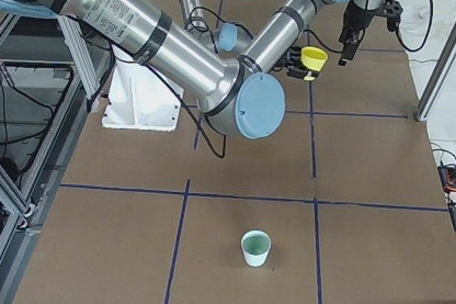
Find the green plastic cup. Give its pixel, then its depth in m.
(255, 244), 1.118 m
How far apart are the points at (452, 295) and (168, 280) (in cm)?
75.1
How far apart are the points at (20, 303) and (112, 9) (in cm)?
79.9
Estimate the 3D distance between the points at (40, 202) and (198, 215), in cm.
143.2
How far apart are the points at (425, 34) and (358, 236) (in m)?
1.31
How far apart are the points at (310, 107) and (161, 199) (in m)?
0.66
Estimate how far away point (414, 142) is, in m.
1.39
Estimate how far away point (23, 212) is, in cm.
213.6
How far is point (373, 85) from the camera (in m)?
1.56
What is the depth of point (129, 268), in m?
1.11
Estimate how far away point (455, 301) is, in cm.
105.6
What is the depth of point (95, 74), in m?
1.40
